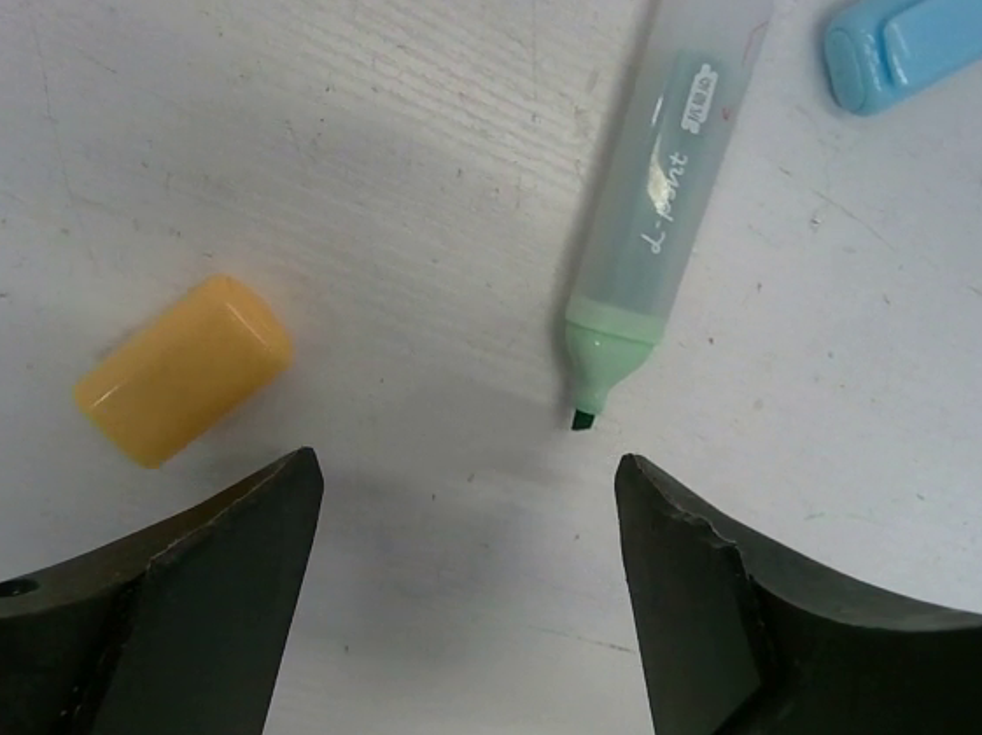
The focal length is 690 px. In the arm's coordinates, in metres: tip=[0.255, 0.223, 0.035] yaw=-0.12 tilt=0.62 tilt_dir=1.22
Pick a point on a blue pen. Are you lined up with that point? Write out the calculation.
Blue pen: pixel (940, 18)
Going straight down, the gripper lands at: (457, 440)
Offset right in the image ≈ 0.098 m
Offset up in the image ≈ 0.094 m
Image right, in the arm's axes = (cos(yaw), sin(yaw)) = (cos(-0.12), sin(-0.12)) = (0.993, -0.120)
Image up, in the arm's axes = (-sin(yaw), cos(yaw)) = (0.120, 0.993)
Move = offset right · image right + offset up · image up = 0.098 · (0.993, -0.120) + 0.094 · (0.120, 0.993) = (0.109, 0.082) m
New position = tip + move = (0.255, 0.223) + (0.109, 0.082) = (0.364, 0.305) m
Distance to move = √(0.109² + 0.082²) = 0.136 m
Lined up (within 0.02 m)? 0.136 ≥ 0.02, so no
